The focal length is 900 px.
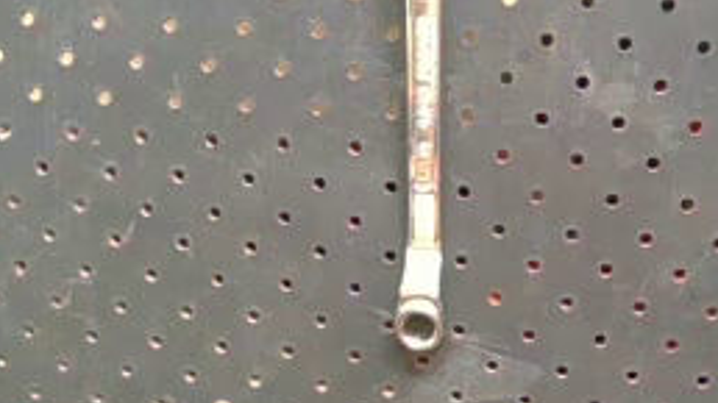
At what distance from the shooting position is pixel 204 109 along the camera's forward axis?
337 mm

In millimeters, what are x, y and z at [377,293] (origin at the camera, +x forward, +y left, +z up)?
(337, -8, -35)

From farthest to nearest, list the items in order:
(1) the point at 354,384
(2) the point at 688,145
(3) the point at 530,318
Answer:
1. (1) the point at 354,384
2. (3) the point at 530,318
3. (2) the point at 688,145

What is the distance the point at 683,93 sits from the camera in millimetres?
298

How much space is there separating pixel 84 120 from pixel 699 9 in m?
0.219

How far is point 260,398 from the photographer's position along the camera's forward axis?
1.168ft

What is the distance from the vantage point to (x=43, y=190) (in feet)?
1.175

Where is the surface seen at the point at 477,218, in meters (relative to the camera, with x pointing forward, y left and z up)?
(0.322, -0.043, -0.006)

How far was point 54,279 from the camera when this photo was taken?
365 millimetres

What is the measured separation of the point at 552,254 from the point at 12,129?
20.3 cm

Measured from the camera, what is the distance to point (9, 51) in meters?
0.350

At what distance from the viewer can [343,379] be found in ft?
1.137

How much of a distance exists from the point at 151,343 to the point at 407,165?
0.410ft

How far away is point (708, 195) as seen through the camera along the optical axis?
0.302 meters

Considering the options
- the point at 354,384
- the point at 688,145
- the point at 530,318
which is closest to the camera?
the point at 688,145

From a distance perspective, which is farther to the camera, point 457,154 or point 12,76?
point 12,76

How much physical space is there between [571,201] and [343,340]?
10.1cm

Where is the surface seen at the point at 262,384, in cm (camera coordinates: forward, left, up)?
(35.5, 3.7, -7.2)

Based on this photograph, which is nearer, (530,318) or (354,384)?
(530,318)

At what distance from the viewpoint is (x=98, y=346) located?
1.204 feet

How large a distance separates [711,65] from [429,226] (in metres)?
0.110

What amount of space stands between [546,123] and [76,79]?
0.169m
